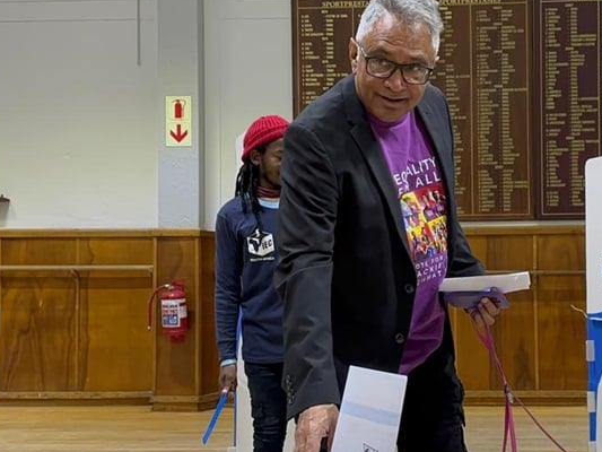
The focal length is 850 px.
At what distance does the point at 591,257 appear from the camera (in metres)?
3.84

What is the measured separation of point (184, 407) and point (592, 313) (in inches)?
123

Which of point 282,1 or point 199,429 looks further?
point 282,1

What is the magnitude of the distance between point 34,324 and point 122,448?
1931mm

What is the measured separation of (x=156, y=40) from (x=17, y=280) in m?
2.01

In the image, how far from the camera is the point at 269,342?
2.46m

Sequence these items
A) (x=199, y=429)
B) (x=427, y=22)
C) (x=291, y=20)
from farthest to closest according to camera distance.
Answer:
(x=291, y=20) > (x=199, y=429) > (x=427, y=22)

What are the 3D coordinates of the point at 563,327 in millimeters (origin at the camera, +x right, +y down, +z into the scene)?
(1826, 707, 5788)

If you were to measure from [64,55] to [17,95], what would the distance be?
0.46 metres

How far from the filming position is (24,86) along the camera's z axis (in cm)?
665

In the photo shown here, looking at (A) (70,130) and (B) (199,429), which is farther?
(A) (70,130)

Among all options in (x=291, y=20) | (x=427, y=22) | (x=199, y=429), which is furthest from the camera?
(x=291, y=20)

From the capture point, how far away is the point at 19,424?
5.68m

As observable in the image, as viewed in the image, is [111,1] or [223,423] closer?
[223,423]

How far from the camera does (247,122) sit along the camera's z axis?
6.42 m

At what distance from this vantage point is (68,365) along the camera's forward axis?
6.35 meters

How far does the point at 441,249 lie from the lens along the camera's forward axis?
163cm

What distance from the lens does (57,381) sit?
635 cm

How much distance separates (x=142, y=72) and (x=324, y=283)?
5432mm

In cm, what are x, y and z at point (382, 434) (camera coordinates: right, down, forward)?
(11, 29, 116)

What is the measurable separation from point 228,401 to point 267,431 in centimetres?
390

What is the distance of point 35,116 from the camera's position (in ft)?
21.8

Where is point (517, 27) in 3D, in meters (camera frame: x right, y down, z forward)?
(1.55, -1.42, 5.99)
